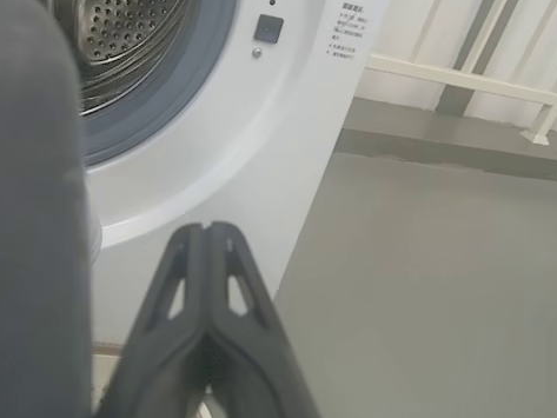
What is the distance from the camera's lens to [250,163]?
0.516m

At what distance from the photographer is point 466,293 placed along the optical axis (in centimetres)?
109.5

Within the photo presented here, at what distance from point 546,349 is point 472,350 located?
0.155 meters

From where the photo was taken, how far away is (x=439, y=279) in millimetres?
1101

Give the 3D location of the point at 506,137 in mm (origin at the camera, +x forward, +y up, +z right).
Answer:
(1632, 194, 617)

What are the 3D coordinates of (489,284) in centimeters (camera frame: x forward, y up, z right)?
(113.9, -13.8, 38.5)

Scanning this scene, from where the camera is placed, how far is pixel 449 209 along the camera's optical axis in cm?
135.6

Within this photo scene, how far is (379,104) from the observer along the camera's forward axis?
1569mm

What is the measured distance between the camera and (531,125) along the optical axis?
165.0 cm

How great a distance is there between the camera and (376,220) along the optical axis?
47.70 inches

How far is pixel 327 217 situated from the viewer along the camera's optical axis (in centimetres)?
116.7

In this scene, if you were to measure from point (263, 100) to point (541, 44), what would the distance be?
49.41 inches

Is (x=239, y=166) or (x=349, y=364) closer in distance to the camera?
(x=239, y=166)

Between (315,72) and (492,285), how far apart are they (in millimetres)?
794

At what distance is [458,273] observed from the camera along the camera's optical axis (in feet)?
3.744

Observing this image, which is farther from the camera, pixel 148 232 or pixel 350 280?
pixel 350 280

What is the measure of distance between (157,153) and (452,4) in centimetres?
115.7

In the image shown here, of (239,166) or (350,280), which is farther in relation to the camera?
(350,280)

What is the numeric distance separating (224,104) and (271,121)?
44 millimetres

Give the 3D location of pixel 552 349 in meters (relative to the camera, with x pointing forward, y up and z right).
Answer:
(1.037, -0.230, 0.450)

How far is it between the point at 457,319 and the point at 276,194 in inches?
23.13
